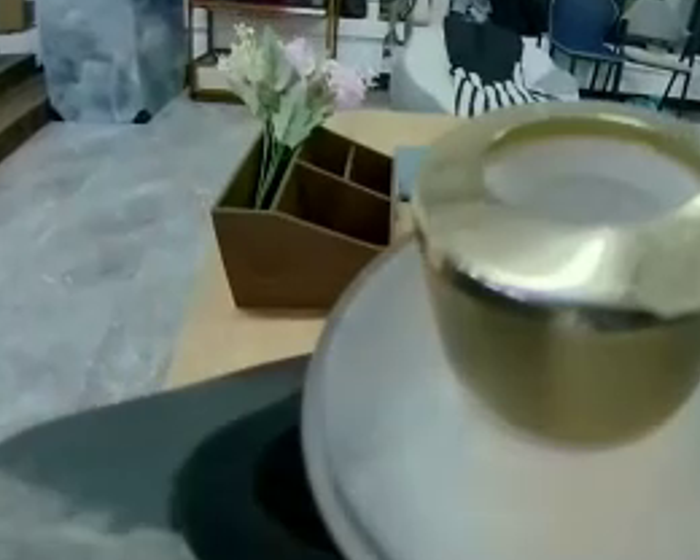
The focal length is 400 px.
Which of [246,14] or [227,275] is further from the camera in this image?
[246,14]

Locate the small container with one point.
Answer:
(574, 351)

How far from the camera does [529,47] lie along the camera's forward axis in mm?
1747

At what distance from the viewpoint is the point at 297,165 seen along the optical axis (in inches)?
17.06

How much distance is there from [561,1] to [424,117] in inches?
63.95

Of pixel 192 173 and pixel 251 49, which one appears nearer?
pixel 251 49

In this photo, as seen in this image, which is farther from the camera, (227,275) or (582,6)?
(582,6)

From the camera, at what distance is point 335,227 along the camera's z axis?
469 mm

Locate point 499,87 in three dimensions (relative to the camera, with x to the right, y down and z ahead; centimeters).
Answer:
(59.5, -81.6, 155.5)

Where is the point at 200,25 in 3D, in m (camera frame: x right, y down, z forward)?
(-0.854, -1.165, 1.946)

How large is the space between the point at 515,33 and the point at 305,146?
1.848 metres

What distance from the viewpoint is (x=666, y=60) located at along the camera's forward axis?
1516 mm

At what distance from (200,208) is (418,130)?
2.761ft

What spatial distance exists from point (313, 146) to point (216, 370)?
258 mm

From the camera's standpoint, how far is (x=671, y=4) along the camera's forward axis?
1.617 metres

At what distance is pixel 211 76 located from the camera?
187.9 centimetres

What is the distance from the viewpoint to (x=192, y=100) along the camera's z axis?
1.949m

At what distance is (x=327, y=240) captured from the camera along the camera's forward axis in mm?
376
